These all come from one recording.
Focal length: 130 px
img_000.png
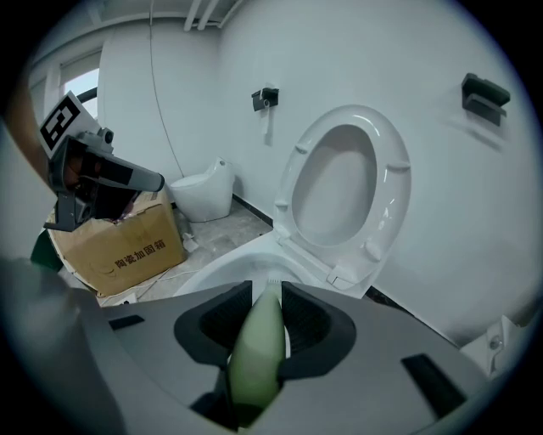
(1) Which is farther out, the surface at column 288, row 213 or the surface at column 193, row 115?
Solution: The surface at column 193, row 115.
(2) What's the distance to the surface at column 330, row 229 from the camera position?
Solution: 35.8 cm.
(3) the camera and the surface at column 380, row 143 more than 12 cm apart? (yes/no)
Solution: Yes.
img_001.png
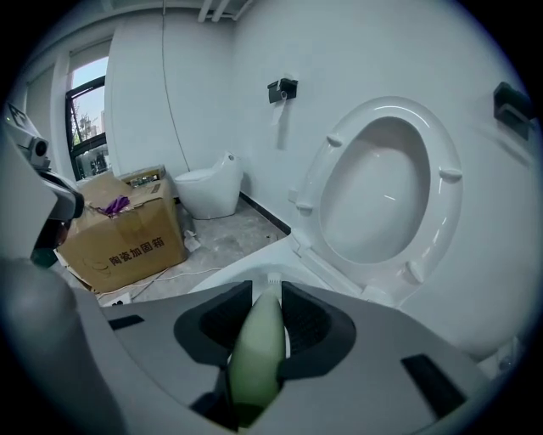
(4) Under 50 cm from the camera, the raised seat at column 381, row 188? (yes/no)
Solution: Yes.
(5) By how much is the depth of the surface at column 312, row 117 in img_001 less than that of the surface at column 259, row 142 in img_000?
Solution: 38.5 cm.
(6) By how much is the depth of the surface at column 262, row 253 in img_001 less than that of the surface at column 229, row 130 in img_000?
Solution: 90.0 cm.
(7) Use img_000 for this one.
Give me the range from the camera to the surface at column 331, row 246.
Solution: 29.1 cm.
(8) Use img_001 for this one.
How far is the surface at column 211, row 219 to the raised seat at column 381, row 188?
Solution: 134.1 cm.
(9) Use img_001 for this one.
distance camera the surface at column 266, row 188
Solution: 116.5 cm.
